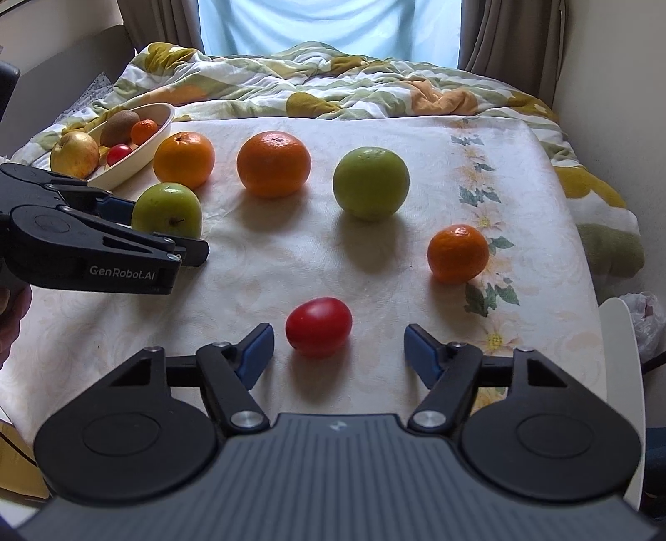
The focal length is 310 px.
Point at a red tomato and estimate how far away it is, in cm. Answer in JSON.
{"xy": [318, 326], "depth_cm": 14.3}
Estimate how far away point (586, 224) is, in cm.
34.9
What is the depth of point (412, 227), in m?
0.212
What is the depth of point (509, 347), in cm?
14.8
